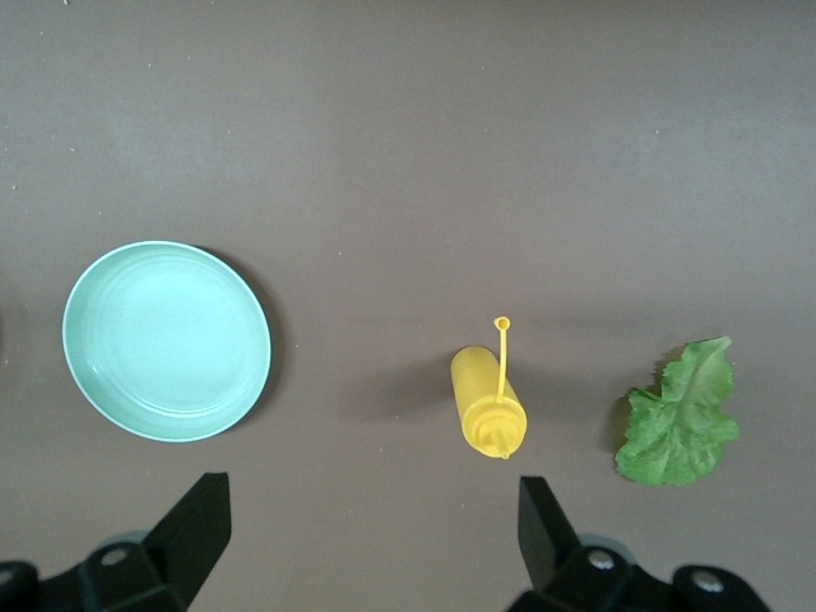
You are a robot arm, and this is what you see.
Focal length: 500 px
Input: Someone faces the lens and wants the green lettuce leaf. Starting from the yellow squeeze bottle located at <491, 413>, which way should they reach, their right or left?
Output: left
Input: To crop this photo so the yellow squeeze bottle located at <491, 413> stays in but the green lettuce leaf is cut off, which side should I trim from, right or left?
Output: right
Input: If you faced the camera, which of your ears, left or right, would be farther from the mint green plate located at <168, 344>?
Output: left
